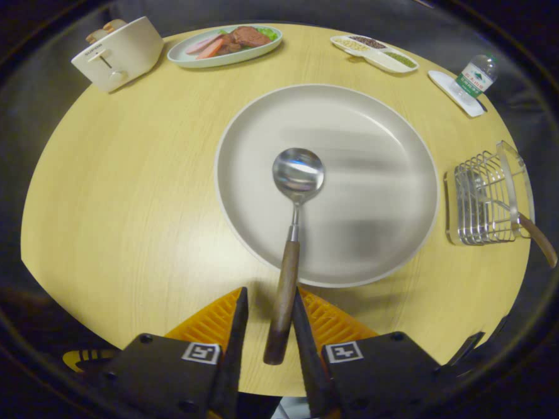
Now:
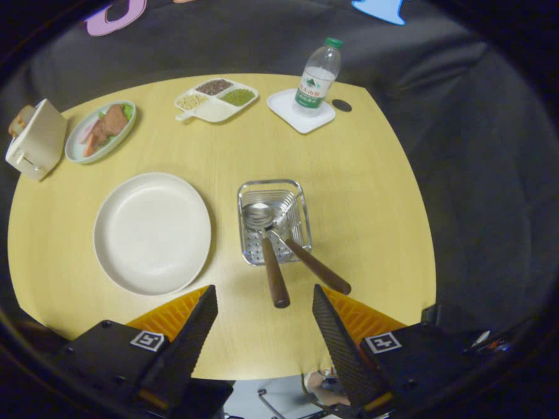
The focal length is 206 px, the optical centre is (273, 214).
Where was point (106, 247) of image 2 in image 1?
[231, 174]
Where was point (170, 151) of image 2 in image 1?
[344, 79]
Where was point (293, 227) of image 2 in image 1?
[482, 208]
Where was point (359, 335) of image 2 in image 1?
on the gripper
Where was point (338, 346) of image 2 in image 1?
on the gripper
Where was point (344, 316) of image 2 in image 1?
on the gripper
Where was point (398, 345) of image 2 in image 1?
on the gripper
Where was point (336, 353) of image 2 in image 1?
on the gripper
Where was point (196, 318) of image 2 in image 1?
on the gripper
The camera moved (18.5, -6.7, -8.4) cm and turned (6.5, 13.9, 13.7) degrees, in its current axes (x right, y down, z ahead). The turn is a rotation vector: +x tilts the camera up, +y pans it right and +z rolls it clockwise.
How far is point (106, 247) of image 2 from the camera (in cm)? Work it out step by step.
In image 1: (231, 174)
Lens distortion: too large to triangulate
Estimated depth ≈ 24.8 cm
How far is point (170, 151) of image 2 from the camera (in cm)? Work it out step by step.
In image 1: (344, 79)
Lens distortion: too large to triangulate
Estimated depth ≈ 33.6 cm
